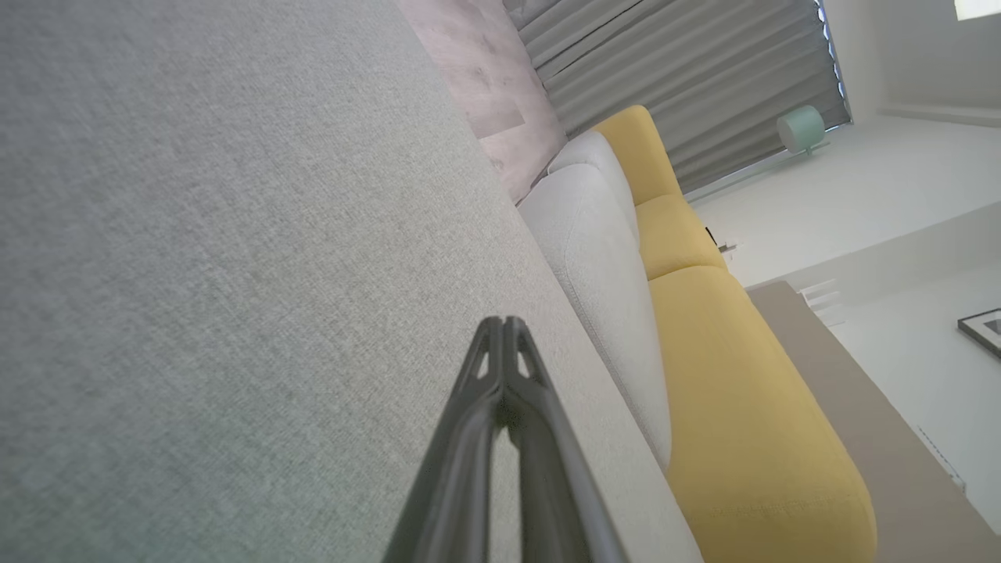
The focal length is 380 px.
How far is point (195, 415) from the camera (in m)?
0.106
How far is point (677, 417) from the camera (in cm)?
96.3
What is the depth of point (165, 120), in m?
0.124
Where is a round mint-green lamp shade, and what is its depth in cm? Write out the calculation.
Pixel: (801, 130)
Opposite edges: (792, 111), (810, 148)
Apparent span = √((810 - 792)² + (148 - 111)²) = 41 px
Actual span ≈ 28.5 cm
Depth = focal length · actual span / apparent span = 380 · 28.5 / 41 = 264.1 cm
